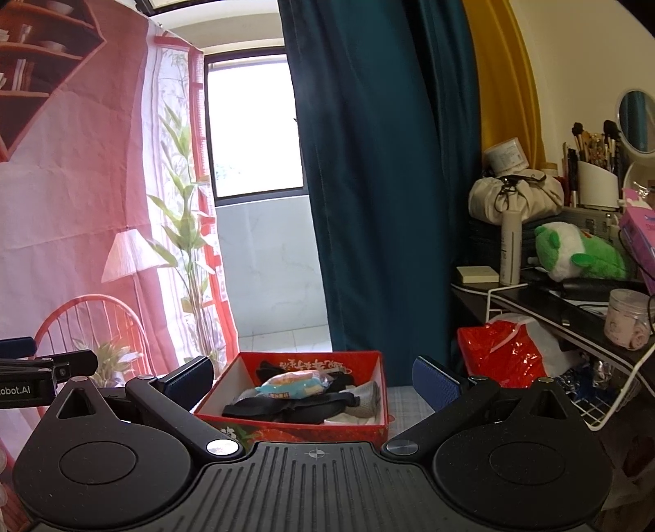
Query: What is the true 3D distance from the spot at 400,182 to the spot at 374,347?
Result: Roughly 0.368 meters in a straight line.
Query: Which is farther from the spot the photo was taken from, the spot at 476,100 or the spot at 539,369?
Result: The spot at 476,100, it's more distant.
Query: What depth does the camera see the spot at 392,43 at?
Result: Maybe 0.440 meters.
